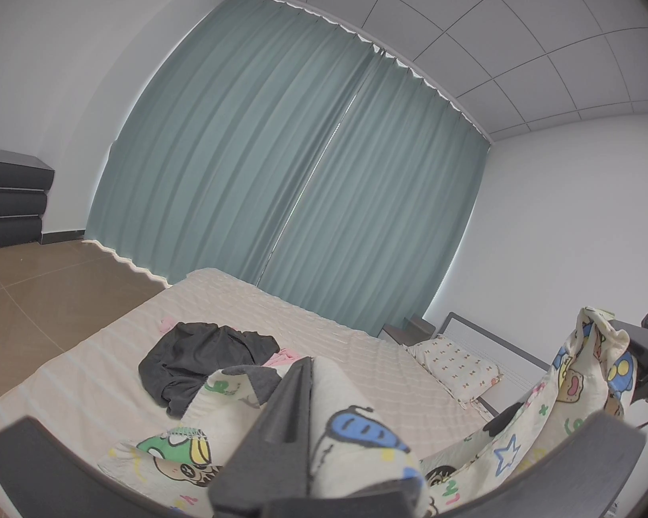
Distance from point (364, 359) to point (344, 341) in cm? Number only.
17

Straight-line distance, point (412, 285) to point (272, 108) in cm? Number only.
202

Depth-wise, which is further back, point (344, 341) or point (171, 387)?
point (344, 341)

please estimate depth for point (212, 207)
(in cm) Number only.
144

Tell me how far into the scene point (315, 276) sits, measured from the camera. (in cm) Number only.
171

